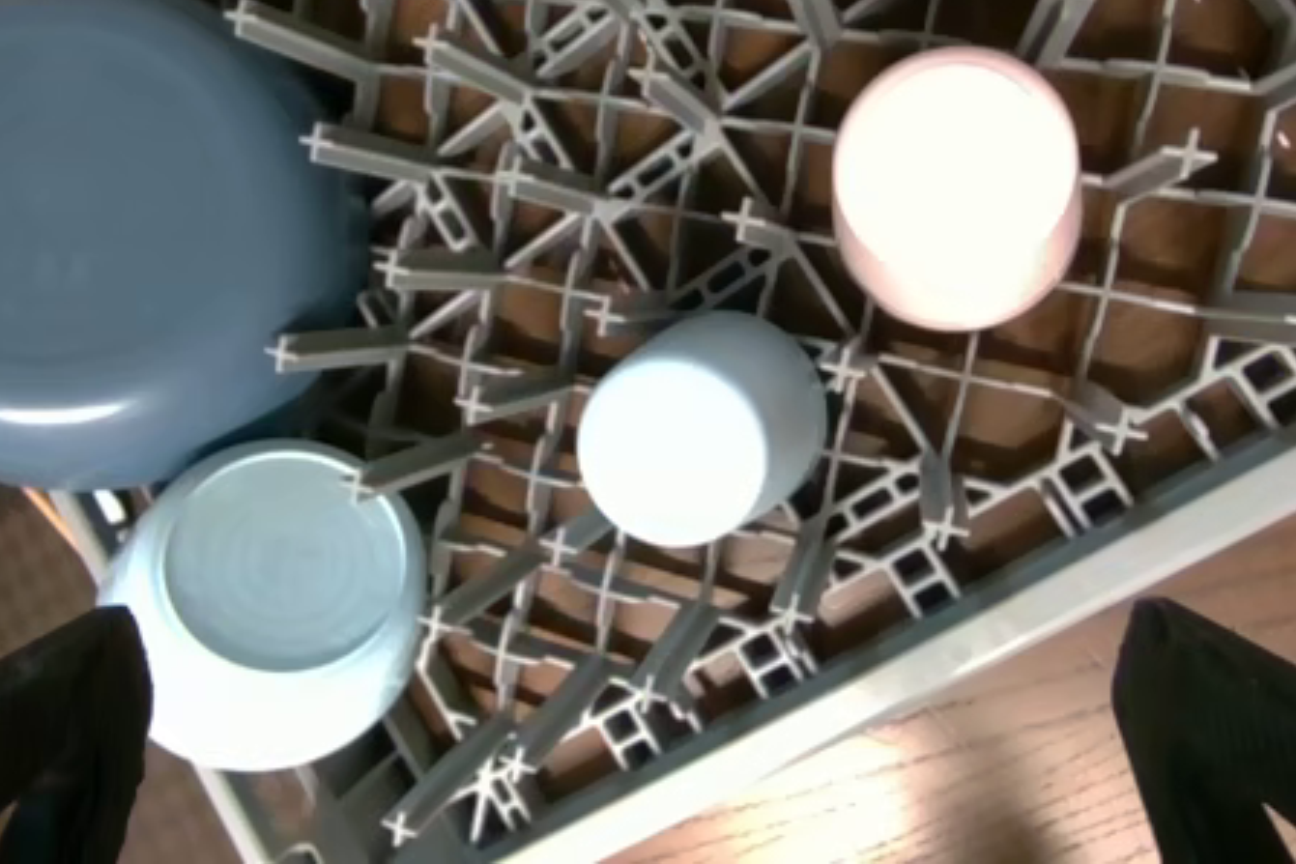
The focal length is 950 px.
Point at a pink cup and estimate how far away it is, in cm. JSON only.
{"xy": [958, 198], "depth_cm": 22.9}
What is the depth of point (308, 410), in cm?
38.7
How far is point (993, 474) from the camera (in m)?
0.344
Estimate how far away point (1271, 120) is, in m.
0.302
